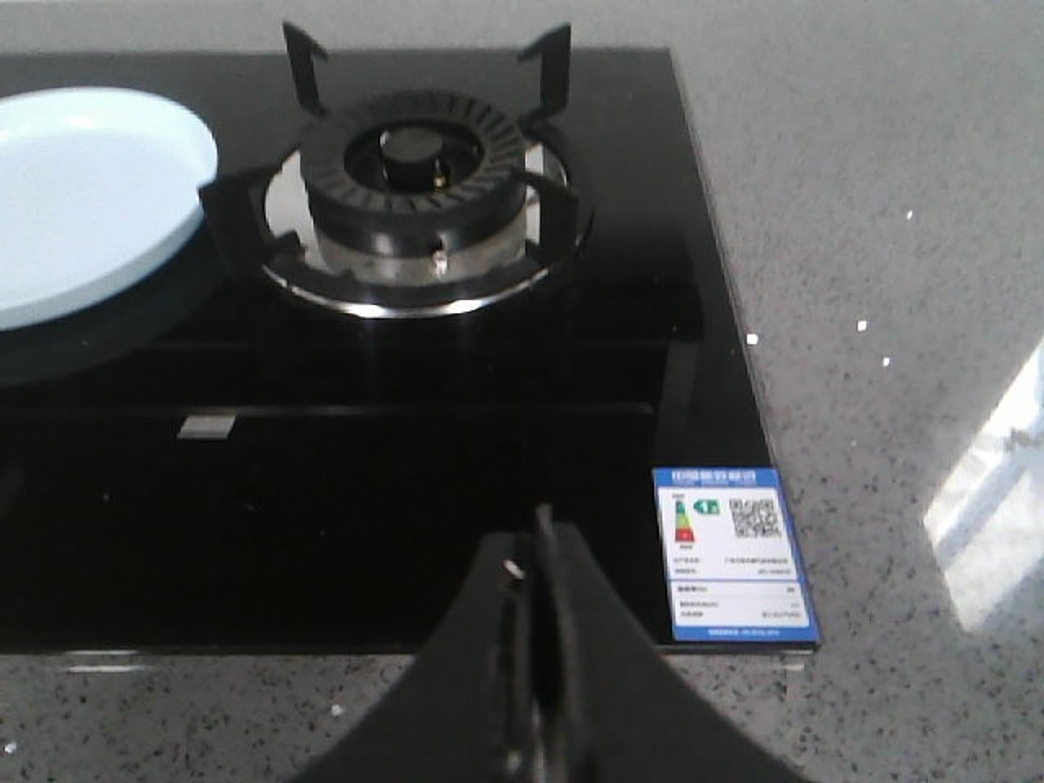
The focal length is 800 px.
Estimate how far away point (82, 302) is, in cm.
35.1
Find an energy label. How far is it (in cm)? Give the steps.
Position in the image: (734, 557)
Opposite edges: (665, 567), (797, 550)
Apparent size = √((797 − 665)² + (567 − 550)²) = 133 px
Actual size ≈ 4.7 cm
Distance = focal length × actual size ÷ apparent size = 800 × 4.7 ÷ 133 = 28.3 cm
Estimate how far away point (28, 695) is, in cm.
25.4
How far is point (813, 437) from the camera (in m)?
0.32
